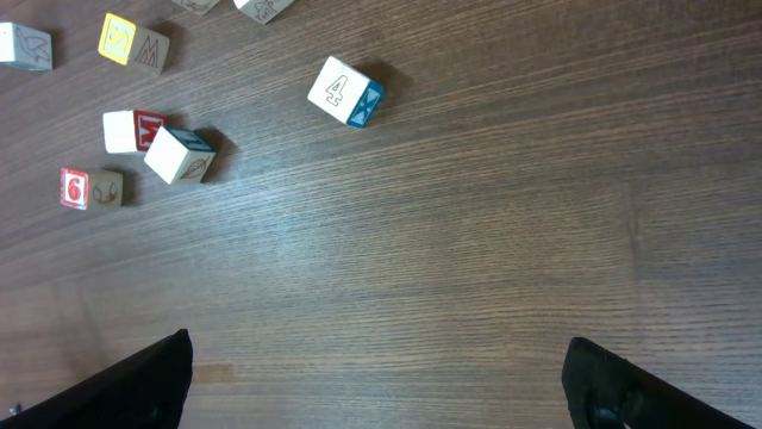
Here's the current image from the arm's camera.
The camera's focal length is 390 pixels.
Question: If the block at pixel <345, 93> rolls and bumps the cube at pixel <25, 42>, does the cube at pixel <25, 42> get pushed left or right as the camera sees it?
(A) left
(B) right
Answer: (A)

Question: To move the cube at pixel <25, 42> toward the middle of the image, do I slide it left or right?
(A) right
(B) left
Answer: (A)

